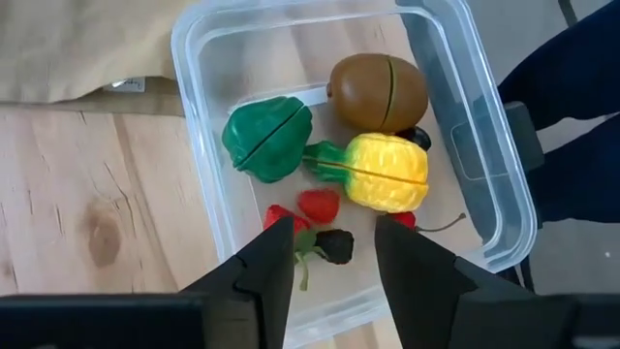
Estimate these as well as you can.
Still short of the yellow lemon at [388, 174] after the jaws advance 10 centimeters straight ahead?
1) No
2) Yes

1

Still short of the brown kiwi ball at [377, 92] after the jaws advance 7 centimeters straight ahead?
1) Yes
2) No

1

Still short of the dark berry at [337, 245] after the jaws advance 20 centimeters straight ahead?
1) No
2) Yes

1

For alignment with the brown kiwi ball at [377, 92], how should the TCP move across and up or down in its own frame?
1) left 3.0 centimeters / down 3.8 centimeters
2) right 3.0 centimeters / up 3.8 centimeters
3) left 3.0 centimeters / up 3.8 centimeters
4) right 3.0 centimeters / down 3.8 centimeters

2

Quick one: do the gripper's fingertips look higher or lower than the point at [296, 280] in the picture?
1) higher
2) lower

1

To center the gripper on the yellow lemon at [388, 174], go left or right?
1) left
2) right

2

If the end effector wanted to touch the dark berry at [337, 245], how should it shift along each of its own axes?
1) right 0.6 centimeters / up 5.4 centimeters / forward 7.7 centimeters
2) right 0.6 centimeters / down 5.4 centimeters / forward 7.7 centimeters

2

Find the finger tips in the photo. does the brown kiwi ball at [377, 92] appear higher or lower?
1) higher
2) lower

1

